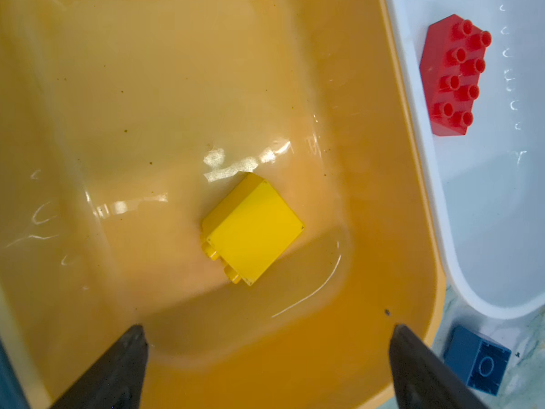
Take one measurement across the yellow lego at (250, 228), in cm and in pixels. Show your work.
Real size ≈ 3.9 cm
Edges: (221, 259), (281, 197)
Apparent size = √((281 - 221)² + (259 - 197)²) = 86 px
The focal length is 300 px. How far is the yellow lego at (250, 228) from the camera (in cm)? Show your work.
Depth = focal length · real size / apparent size = 300 · 3.9 / 86 = 13.6 cm
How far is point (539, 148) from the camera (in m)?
0.231
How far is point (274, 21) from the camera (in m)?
0.173
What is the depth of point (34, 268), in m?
0.108
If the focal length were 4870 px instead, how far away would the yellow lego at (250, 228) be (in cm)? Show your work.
Depth = focal length · real size / apparent size = 4870 · 3.9 / 86 = 220.8 cm
